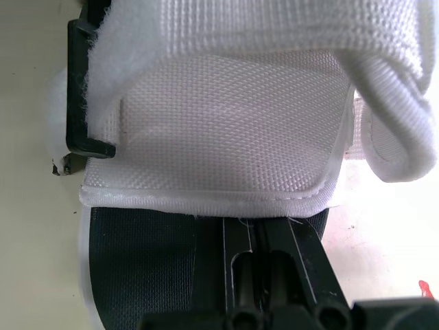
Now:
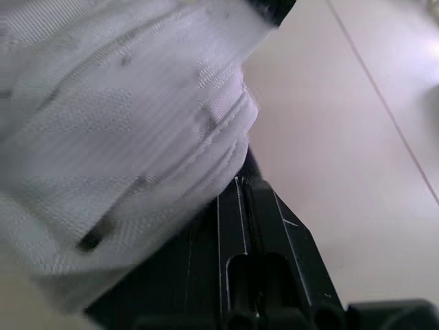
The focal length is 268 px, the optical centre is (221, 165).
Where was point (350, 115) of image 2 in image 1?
out of view
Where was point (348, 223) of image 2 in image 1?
out of view
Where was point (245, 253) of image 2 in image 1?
on the gripper
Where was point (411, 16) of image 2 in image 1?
out of view
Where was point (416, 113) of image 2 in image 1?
out of view
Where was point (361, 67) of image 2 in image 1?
out of view
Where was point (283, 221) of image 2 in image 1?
on the gripper
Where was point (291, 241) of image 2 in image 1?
on the gripper
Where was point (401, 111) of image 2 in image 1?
out of view
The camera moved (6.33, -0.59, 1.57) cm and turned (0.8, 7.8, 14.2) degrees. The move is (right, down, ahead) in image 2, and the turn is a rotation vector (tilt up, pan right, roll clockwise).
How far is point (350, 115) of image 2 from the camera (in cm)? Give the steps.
Match in image 1: out of view, so can't triangulate
Estimated depth: about 18.7 cm
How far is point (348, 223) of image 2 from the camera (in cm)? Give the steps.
Match in image 1: out of view, so can't triangulate
Estimated depth: about 14.4 cm
